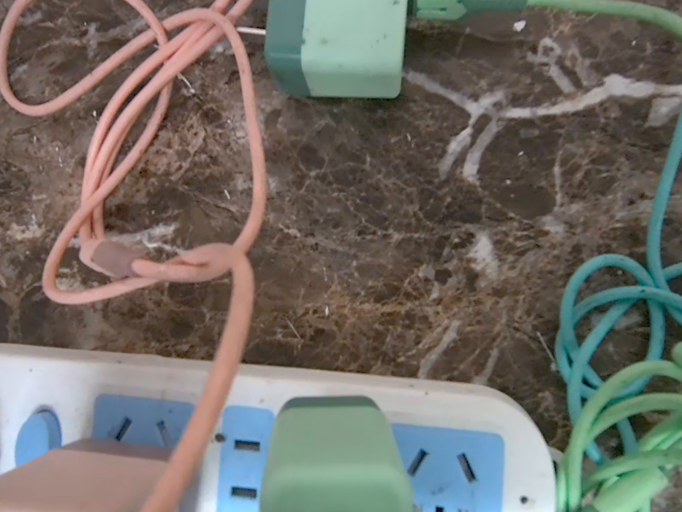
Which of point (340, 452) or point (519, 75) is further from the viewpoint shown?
point (519, 75)

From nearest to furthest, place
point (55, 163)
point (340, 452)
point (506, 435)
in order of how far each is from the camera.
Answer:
point (340, 452), point (506, 435), point (55, 163)

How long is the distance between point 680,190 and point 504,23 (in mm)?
80

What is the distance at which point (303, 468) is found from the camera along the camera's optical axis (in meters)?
0.079

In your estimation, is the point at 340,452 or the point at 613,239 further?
the point at 613,239

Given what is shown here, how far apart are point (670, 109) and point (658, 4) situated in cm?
3.5

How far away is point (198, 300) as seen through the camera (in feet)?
0.593

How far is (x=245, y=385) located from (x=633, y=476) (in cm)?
11.1

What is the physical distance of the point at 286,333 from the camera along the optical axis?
175 mm

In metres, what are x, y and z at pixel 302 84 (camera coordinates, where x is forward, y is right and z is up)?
(0.171, -0.013, 0.054)

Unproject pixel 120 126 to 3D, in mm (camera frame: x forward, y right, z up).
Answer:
(180, -79, 43)

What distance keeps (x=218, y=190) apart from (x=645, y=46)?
6.16 inches

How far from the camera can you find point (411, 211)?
0.574 feet

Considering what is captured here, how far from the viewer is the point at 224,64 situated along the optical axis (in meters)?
0.191

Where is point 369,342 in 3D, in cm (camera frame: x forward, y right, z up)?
(17.1, 1.0, -2.9)

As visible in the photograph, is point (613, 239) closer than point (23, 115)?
Yes

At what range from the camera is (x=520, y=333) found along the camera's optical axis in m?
0.165

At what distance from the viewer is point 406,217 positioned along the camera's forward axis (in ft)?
0.574

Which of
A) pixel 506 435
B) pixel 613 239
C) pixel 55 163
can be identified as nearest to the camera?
pixel 506 435

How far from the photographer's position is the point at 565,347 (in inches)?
6.21

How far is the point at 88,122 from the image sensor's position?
196 millimetres

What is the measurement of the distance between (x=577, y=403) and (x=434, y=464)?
0.160ft

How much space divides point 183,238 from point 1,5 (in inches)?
4.83
